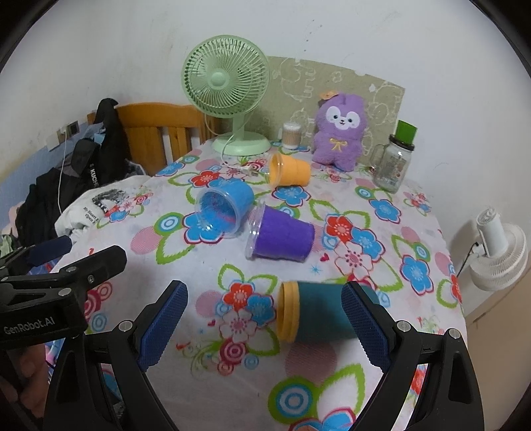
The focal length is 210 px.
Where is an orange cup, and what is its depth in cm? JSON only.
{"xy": [286, 169], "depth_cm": 37.7}
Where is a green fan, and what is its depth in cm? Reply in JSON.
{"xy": [225, 72], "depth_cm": 34.5}
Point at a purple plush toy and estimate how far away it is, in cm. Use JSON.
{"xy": [341, 120], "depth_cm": 45.1}
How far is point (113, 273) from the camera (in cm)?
10.3
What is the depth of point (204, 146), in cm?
57.3
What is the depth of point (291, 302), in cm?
17.8
